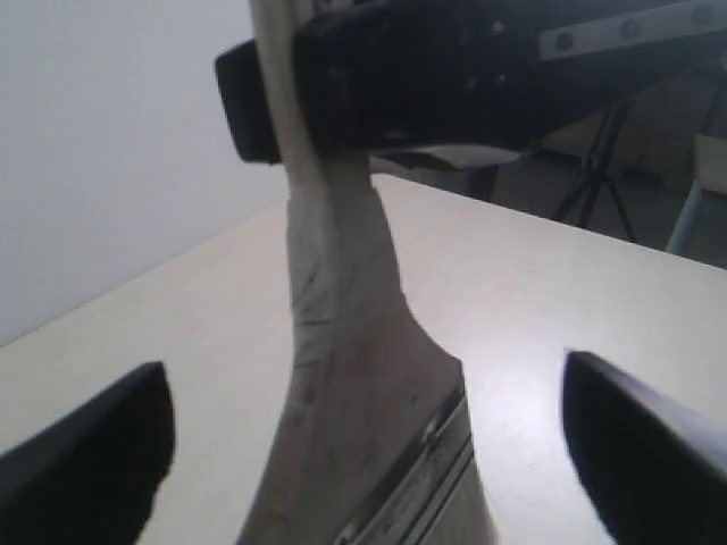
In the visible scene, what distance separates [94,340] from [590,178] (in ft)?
6.47

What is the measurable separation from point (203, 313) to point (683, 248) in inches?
59.99

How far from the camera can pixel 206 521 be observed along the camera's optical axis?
1.130ft

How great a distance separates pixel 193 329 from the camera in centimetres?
51.4

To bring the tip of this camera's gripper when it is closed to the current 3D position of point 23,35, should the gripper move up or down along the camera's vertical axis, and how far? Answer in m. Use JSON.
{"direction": "up", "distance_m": 0.179}

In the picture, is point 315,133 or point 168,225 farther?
point 168,225

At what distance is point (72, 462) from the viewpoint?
0.274 ft

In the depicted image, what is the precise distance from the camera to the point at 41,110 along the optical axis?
1.384 feet

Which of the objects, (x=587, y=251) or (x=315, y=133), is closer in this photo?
(x=315, y=133)

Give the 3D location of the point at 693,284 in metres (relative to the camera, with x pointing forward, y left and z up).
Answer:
(0.788, -0.463, -0.052)

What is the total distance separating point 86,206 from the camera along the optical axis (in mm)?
488

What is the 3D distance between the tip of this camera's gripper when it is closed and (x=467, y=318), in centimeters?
50.2

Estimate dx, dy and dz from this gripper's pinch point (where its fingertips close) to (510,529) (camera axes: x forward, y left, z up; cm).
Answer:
(25.3, -9.7, -15.5)

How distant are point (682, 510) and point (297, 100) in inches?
3.32

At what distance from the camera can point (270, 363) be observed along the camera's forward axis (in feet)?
1.59

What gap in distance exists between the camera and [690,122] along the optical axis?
11.010 ft

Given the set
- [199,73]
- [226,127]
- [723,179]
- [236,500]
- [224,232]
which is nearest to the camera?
[236,500]

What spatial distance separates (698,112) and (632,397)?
385.5 cm

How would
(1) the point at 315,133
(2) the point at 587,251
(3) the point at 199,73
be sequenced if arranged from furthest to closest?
(2) the point at 587,251, (3) the point at 199,73, (1) the point at 315,133

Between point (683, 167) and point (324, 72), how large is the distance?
390.5cm

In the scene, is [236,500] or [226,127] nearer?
[236,500]

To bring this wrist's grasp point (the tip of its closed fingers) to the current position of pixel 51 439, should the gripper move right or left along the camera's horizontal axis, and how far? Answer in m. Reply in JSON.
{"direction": "left", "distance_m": 0.049}

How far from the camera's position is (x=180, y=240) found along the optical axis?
2.049 feet

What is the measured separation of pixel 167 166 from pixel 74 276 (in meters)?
0.14

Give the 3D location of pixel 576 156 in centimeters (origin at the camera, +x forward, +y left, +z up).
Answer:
(366.1, -140.0, 59.4)

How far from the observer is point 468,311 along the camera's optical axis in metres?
0.62

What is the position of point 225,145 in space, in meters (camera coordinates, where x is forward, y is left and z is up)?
(0.649, 0.157, 0.118)
